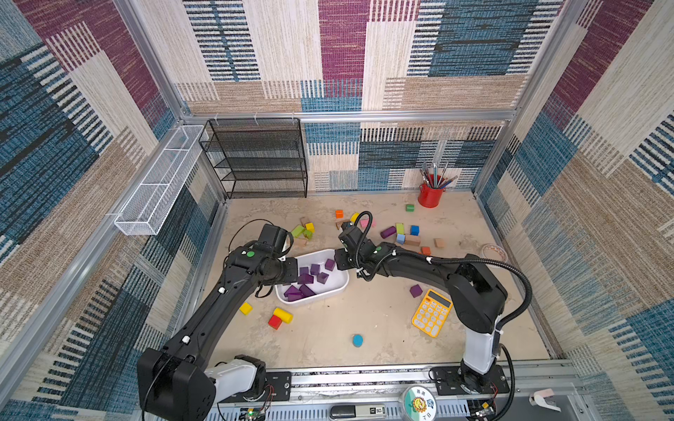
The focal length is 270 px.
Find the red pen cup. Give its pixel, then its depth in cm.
(429, 198), 116.8 cm
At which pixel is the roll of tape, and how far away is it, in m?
(490, 251), 1.023 m
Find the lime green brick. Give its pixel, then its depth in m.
(298, 230), 1.088 m
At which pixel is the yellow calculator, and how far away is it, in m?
(431, 316), 0.862 m
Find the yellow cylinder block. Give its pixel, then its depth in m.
(288, 318), 0.855 m
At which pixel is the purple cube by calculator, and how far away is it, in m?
(416, 292), 0.915 m
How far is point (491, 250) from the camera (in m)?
1.027
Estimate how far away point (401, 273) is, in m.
0.621
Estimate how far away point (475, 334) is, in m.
0.556
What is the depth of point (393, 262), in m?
0.634
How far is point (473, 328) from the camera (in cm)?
51.9
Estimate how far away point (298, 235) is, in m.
1.078
